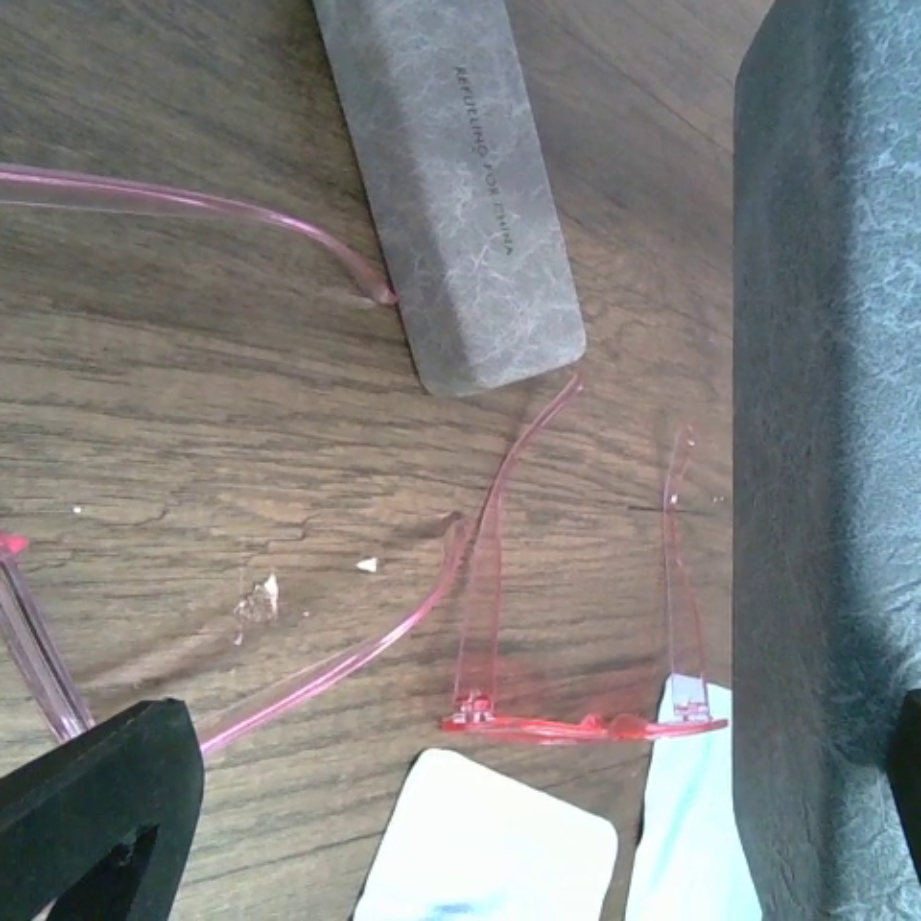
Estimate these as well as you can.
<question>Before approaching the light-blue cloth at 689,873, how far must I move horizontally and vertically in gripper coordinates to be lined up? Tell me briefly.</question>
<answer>Move the gripper 7.7 centimetres right and 28.5 centimetres down.</answer>
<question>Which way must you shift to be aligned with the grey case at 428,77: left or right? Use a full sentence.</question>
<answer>To center on the grey case at 428,77, the arm must translate left.</answer>
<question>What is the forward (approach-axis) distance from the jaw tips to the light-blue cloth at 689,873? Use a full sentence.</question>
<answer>Ignoring sideways offset, the light-blue cloth at 689,873 is ahead of the fingertips along the tool axis by 19.3 centimetres.</answer>
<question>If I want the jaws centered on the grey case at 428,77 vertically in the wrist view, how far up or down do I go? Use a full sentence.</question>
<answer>In tool coordinates, the vertical delta from the gripper's pointing axis to the grey case at 428,77 is 8.5 centimetres up.</answer>
